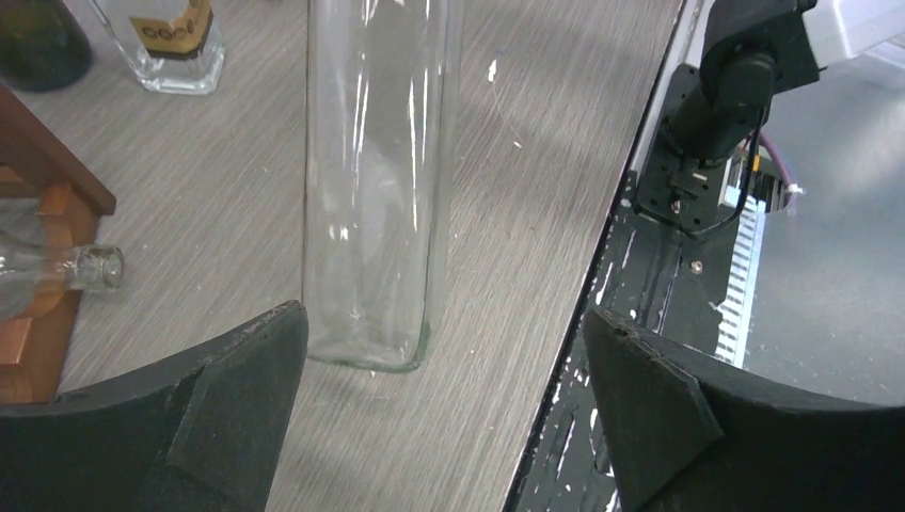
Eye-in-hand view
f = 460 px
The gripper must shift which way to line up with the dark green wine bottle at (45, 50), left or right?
left
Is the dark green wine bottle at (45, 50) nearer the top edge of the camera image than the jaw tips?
yes
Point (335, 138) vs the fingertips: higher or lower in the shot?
higher
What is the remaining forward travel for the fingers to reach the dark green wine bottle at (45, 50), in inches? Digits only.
10.4
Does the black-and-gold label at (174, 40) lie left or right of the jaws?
left
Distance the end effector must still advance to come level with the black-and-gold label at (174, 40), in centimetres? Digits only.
26.3
